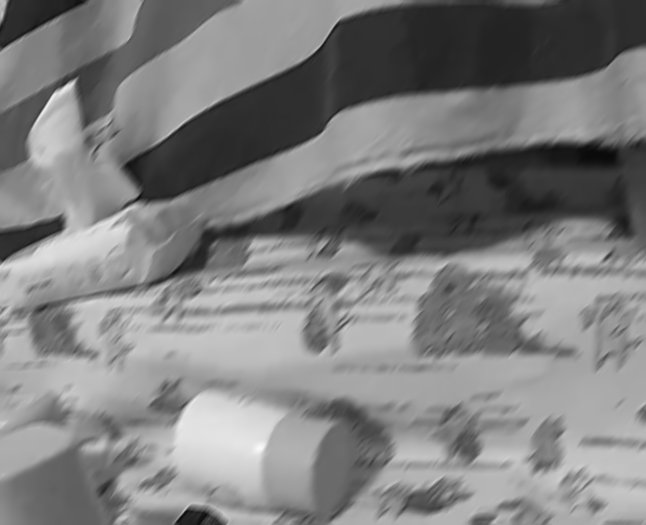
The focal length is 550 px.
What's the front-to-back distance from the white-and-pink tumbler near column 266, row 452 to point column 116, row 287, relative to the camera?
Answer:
Compared with the white-and-pink tumbler near column 266, row 452, point column 116, row 287 is farther from the lens by 13.9 cm.
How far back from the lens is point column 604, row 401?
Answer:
The depth of point column 604, row 401 is 34.0 cm.
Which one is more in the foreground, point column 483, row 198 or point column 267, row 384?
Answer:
Of point column 483, row 198 and point column 267, row 384, the lower depth value goes to point column 267, row 384.
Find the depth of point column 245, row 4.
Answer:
The range from the camera to point column 245, row 4 is 43.8 cm.
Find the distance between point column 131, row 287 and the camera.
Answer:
In this image, the depth of point column 131, row 287 is roughly 46.7 cm.
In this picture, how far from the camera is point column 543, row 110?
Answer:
Point column 543, row 110 sits 36.9 cm from the camera.
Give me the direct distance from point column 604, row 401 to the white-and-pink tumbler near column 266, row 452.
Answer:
Measured point to point, point column 604, row 401 and the white-and-pink tumbler near column 266, row 452 are 23.5 cm apart.
